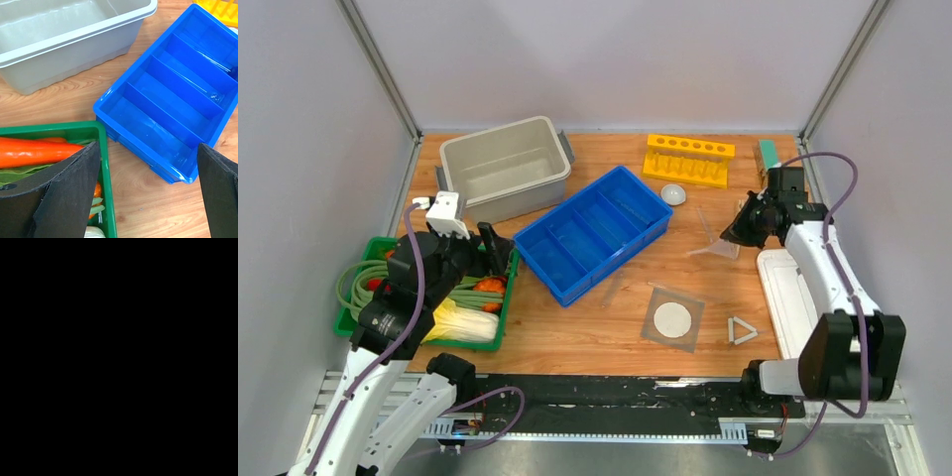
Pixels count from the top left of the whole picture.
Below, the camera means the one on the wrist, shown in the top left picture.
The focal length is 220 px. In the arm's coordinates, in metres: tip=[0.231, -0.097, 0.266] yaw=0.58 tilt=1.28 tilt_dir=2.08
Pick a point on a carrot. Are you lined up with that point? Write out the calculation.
Carrot: pixel (11, 151)
Where the gripper would land if lowered vertically: (114, 183)
Offset right in the image: about -0.149 m
Offset up in the image: about 0.030 m
Image right, in the arm's axes = (cos(yaw), sin(yaw)) = (cos(0.58), sin(0.58)) = (0.836, 0.548)
Image up, in the arm's axes = (-sin(yaw), cos(yaw)) = (-0.548, 0.836)
Move = offset right * image right + offset up * image up = -0.149 * (0.836, 0.548) + 0.030 * (-0.548, 0.836) = (-0.141, -0.057) m
Goal = tip + move = (0.231, -0.097) + (-0.141, -0.057) = (0.090, -0.154) m
Distance to move = sqrt((-0.141)^2 + (-0.057)^2) = 0.152 m
Lined up (within 0.02 m)? 0.152 >= 0.02, so no
